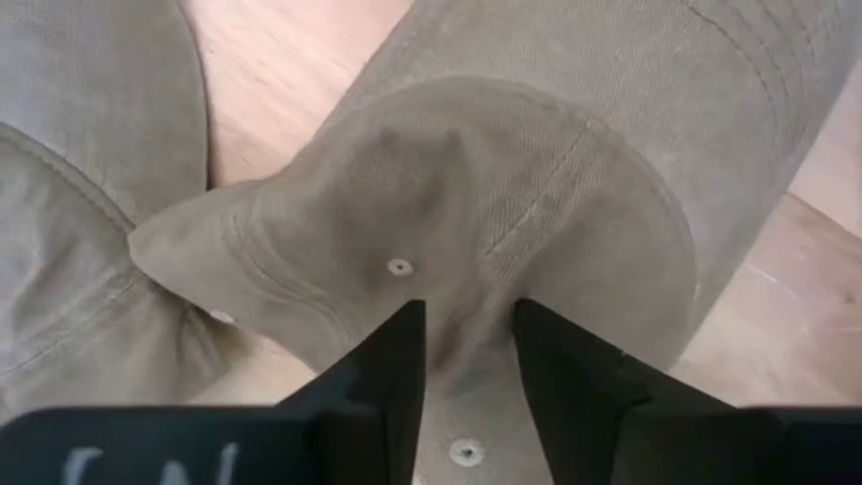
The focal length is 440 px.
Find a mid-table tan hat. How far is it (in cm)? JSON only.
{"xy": [548, 160], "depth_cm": 9.8}
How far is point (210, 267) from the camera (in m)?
0.12
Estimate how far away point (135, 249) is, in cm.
13.7
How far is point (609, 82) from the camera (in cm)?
10.1
